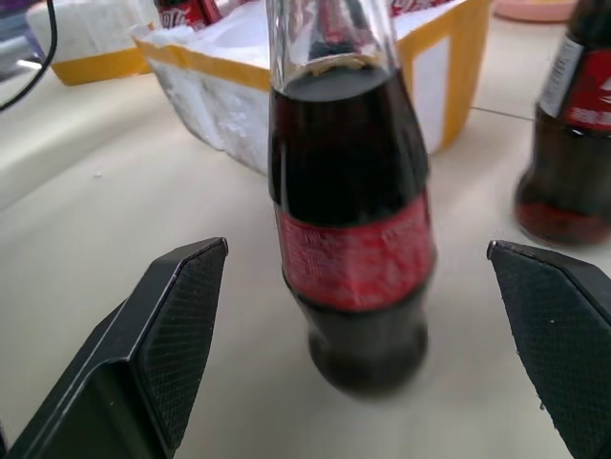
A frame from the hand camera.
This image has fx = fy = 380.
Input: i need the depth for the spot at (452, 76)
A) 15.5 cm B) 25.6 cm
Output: B
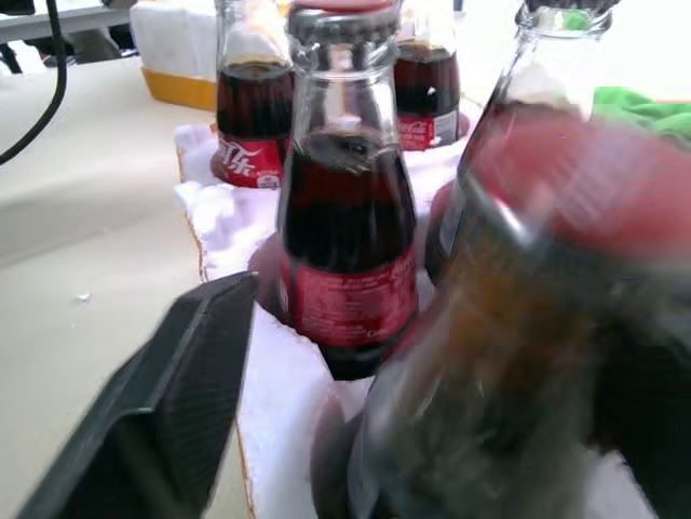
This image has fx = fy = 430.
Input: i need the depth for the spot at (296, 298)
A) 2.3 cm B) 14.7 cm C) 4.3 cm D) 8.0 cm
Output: B
